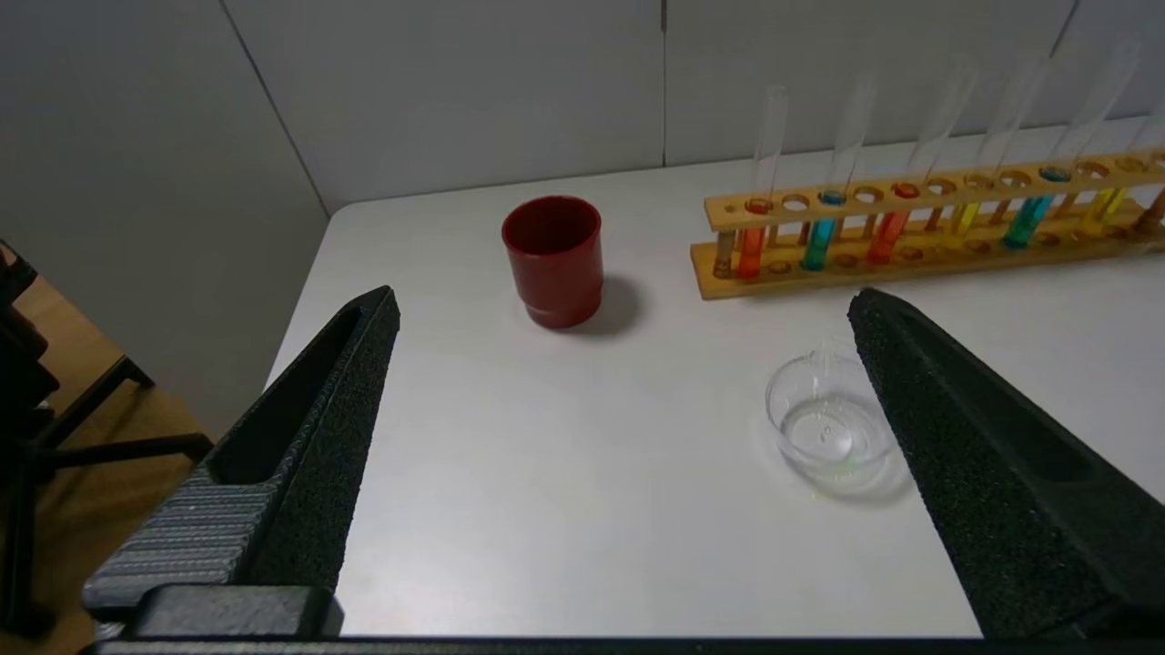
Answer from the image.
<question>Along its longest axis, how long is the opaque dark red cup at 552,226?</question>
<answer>111 millimeters</answer>
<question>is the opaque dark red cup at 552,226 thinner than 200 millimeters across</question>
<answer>yes</answer>
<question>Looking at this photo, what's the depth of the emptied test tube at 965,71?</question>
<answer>608 millimeters</answer>
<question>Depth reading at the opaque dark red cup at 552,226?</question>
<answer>518 millimeters</answer>
